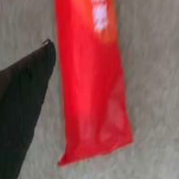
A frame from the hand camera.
### What is the distance between the camera and the red wrapper at column 91, row 36, in cm? No need to be exact. Just the number.
18

### Checking: how far is point column 12, row 32 from my camera right now, in cm? No need to be exact. Just the number.
21

### Quick one: depth of point column 132, row 24, in cm? No need to be exact. Just the number.
20

### Please verify whether the lens is less than 8.3 cm from point column 92, row 144. Reply YES or NO.
NO

### Estimate, in the real 3D scene, the distance from point column 96, row 50 to point column 12, row 32. Use cm. No need to be exact. Just the number.
6

### what depth is point column 96, row 50 at
Use cm. No need to be exact. Just the number.
19

### How far do you reckon the red wrapper at column 91, row 36 is from point column 132, row 24, in cm? No need to be exact. Just the number.
4

### Judge whether point column 93, row 82 lies more than 10 cm away from the camera. Reply YES or NO.
YES

